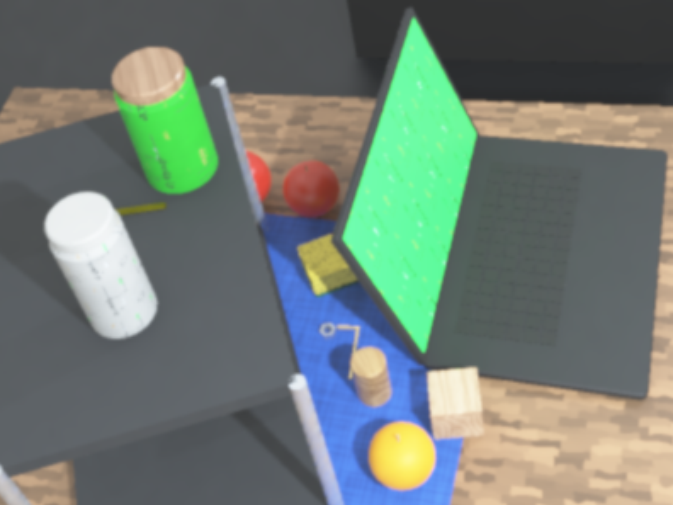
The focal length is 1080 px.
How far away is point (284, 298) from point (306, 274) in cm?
3.9

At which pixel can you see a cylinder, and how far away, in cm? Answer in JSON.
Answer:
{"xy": [371, 376], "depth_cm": 113.8}

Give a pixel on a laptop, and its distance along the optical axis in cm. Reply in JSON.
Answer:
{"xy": [502, 238], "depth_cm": 128.8}

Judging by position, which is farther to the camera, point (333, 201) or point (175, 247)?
point (333, 201)

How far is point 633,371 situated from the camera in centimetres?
115.5

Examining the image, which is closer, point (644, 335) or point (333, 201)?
point (644, 335)

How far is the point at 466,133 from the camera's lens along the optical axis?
1.363 meters

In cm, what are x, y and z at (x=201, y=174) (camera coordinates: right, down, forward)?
(-13.4, -7.7, 105.9)

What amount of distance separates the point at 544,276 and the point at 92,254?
57.2 cm

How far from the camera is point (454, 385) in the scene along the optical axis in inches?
44.46

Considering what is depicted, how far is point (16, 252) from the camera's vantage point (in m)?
1.055

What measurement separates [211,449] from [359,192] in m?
0.319

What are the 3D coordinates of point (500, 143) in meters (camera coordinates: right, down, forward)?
(0.211, -0.140, 1.385)

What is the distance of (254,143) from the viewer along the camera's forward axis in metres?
1.471

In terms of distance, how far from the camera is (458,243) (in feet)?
4.245

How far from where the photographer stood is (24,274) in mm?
1036

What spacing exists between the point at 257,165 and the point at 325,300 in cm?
19.8

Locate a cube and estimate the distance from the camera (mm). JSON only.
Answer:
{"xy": [454, 403], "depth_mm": 1116}

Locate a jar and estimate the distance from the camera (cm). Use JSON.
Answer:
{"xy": [165, 119], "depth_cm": 98.9}

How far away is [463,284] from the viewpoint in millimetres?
1256
